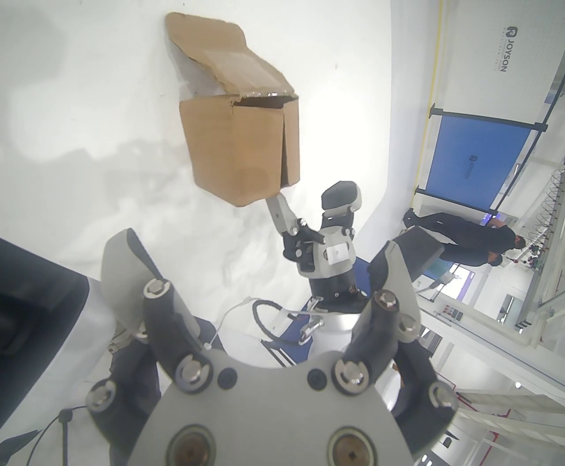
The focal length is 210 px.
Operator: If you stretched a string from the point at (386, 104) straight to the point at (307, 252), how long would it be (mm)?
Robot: The distance is about 444 mm.
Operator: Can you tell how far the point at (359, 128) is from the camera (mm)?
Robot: Approximately 425 mm.
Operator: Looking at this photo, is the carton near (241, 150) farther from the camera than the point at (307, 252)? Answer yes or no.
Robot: no
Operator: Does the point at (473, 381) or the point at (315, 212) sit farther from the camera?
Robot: That would be the point at (473, 381).
